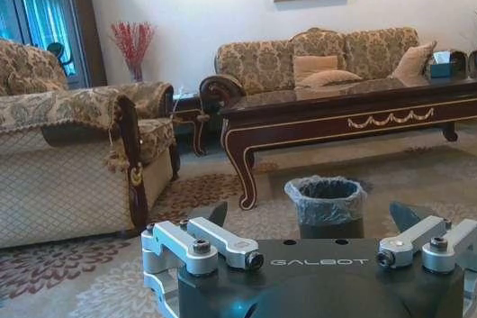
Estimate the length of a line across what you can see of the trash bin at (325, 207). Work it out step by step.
Real size ≈ 20.6 cm
Opposite edges: (296, 207), (362, 207)
Apparent size = 362 − 296 = 66 px
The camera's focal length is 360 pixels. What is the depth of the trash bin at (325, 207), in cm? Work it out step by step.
Depth = focal length × real size ÷ apparent size = 360 × 20.6 ÷ 66 = 112.4 cm
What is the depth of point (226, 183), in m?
2.234
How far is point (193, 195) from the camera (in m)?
2.085
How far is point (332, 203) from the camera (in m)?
1.081
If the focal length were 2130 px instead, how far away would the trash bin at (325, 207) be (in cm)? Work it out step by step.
Depth = focal length × real size ÷ apparent size = 2130 × 20.6 ÷ 66 = 664.8 cm
